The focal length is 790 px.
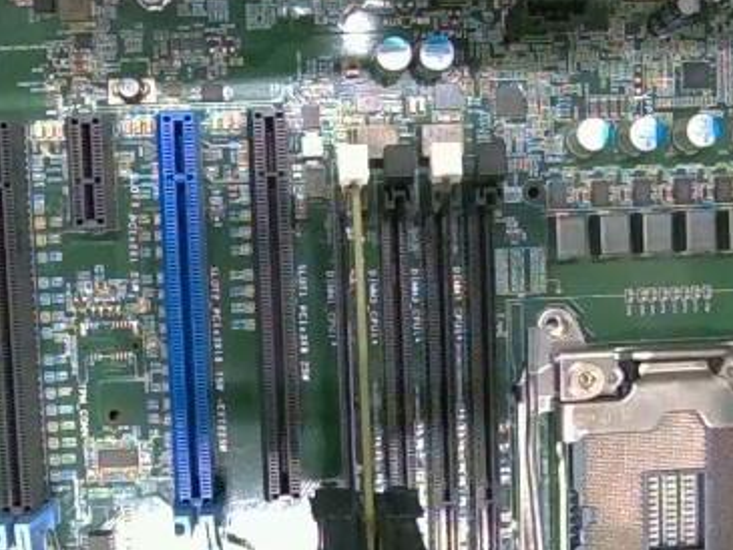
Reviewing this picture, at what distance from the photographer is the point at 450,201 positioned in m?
0.186

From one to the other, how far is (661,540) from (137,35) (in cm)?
17.6

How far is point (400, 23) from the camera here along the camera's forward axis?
0.188 metres

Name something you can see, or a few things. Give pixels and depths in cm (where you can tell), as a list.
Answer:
- ram [360, 368]
- empty silver processor socket [673, 476]: 19.8 cm

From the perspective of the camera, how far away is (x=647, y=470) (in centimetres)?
19.7

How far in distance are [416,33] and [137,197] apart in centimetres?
7.7

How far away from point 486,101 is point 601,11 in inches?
1.40

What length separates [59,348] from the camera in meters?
0.183

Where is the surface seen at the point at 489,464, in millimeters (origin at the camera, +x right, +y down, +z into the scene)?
(29, 46, 193)

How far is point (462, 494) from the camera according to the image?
7.60 inches

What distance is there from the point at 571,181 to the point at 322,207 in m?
0.060

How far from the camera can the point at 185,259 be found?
18.1cm

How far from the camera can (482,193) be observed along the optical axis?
0.180 meters

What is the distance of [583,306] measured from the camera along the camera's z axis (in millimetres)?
195

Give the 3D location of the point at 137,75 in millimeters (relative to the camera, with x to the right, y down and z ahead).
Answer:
(-54, -47, 183)
